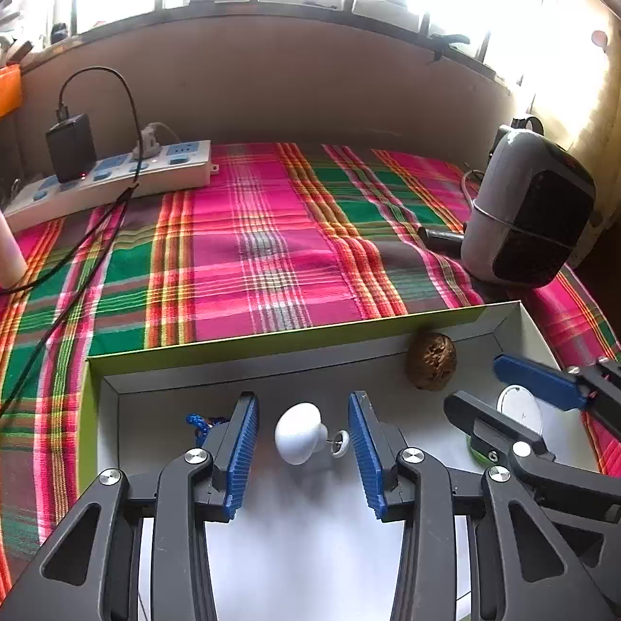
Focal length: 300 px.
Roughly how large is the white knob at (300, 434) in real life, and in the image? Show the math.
True size ~ 2.0 cm
Edges: (283, 413), (315, 452)
Size in the image = sqrt((315 - 283)**2 + (452 - 413)**2) = 50 px
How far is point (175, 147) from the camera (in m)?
0.25
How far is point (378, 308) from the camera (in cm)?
17.9
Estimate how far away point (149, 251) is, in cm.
18.6
